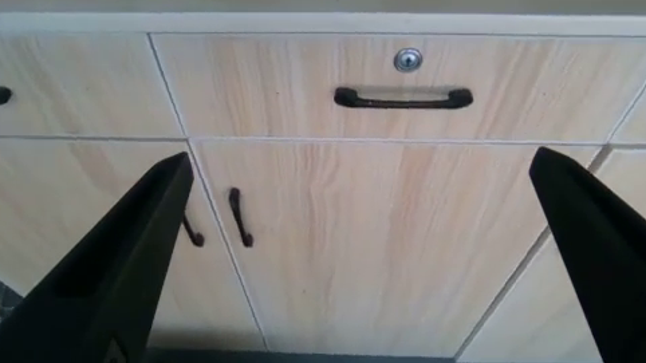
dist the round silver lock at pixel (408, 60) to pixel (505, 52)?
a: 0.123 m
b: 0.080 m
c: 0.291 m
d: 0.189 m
b: 0.080 m
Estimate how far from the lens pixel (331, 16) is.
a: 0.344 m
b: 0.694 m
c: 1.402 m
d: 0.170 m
a: 0.344 m
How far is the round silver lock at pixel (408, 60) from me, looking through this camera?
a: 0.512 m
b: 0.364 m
b: 0.364 m
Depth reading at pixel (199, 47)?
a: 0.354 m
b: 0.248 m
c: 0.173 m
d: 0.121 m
a: 0.354 m
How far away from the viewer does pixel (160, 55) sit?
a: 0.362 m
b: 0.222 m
a: 0.362 m
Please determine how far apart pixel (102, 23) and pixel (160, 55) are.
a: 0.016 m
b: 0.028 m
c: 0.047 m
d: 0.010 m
c: 0.047 m
